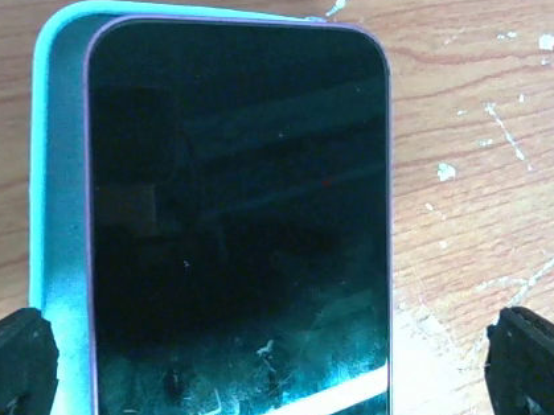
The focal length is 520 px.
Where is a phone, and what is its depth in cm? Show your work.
Location: (237, 135)
Edge pixels: (89, 242), (389, 239)
Apparent span = sqrt((389 - 89)^2 + (242 - 239)^2) = 300 px
True span: about 7.0 cm
Distance from the camera = focal length * true span / apparent span = 520 * 7.0 / 300 = 12.1 cm
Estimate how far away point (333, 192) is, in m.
0.123
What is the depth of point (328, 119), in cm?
12.2
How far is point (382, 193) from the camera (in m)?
0.127
